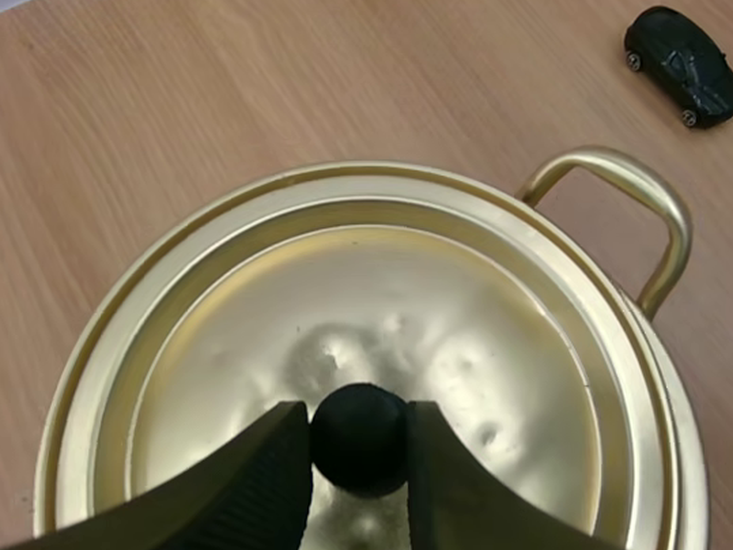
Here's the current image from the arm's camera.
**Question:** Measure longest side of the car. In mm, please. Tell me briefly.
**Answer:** Somewhere around 67 millimeters.

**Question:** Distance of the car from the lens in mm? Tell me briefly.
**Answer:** Approximately 249 millimeters.

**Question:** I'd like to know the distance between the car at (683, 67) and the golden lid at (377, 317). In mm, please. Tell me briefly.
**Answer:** Around 203 millimeters.

